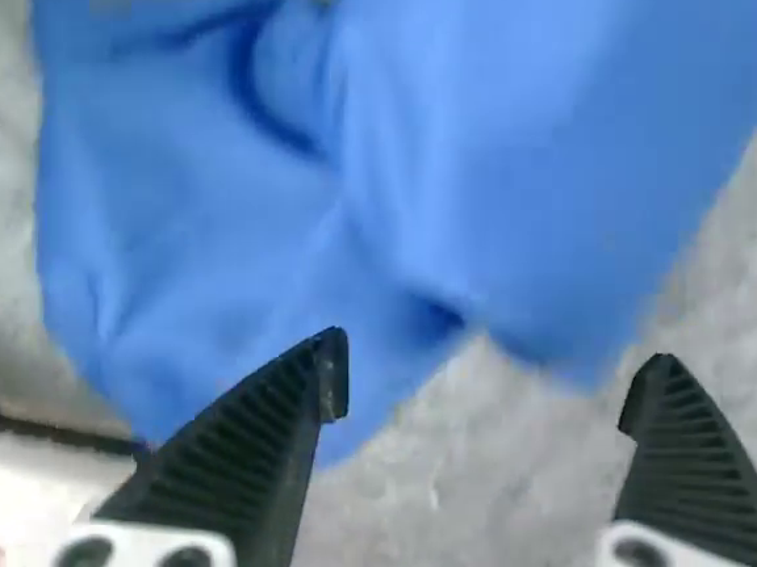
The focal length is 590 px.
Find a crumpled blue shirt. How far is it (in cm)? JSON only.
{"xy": [359, 134], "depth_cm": 17.6}
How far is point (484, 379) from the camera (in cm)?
21.4
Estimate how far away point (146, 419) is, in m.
0.22
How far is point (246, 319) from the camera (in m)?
0.20
